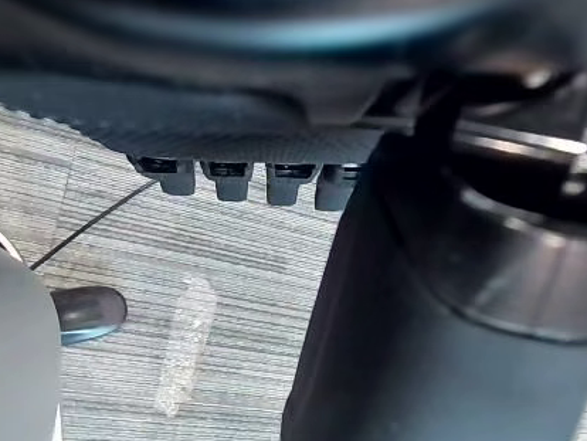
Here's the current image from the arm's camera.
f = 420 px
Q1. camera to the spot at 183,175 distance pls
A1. 0.120 metres.

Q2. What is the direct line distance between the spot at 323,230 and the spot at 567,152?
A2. 0.618 metres.

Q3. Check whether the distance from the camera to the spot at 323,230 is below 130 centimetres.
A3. Yes.

